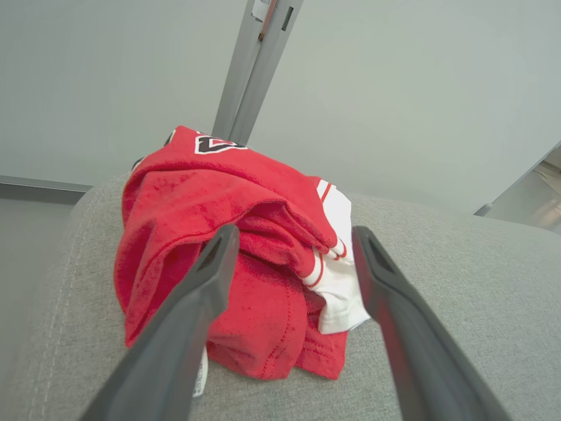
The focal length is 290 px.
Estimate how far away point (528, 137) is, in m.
0.825
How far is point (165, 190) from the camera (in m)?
0.175
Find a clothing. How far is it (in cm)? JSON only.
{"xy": [205, 185], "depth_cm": 16.0}
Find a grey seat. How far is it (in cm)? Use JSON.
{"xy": [553, 332], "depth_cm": 33.3}
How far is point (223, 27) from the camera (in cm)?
45.1
